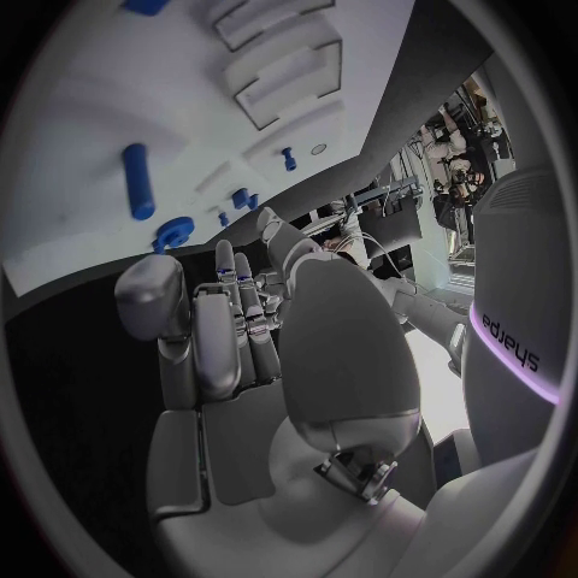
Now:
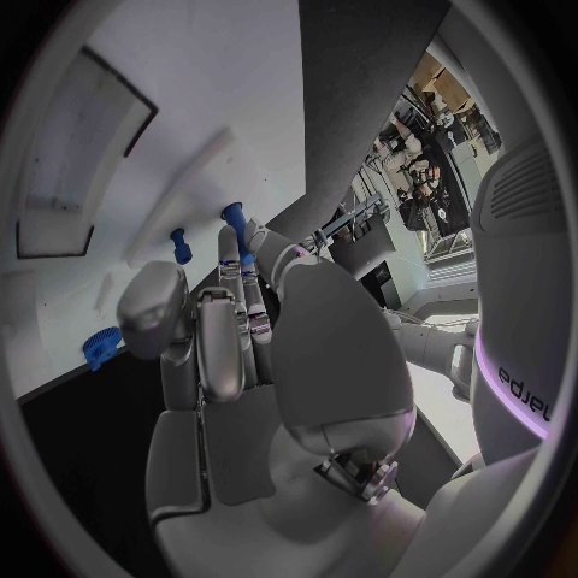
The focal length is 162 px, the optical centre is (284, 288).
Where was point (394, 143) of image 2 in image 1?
[439, 133]
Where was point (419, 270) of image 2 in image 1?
[441, 269]
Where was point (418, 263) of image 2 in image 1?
[441, 261]
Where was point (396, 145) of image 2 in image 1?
[441, 135]
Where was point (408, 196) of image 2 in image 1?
[444, 191]
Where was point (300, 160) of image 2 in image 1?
[365, 130]
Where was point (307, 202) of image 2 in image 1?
[356, 163]
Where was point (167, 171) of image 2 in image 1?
[304, 110]
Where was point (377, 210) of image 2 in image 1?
[411, 193]
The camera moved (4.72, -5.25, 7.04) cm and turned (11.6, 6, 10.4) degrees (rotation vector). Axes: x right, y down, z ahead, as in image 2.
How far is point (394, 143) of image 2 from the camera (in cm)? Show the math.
Same point in image 1: (439, 133)
Lens distortion: too large to triangulate
Estimated depth ~ 167.2 cm
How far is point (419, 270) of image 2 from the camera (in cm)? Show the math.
Same point in image 1: (441, 269)
Lens distortion: too large to triangulate
Estimated depth ~ 252.8 cm
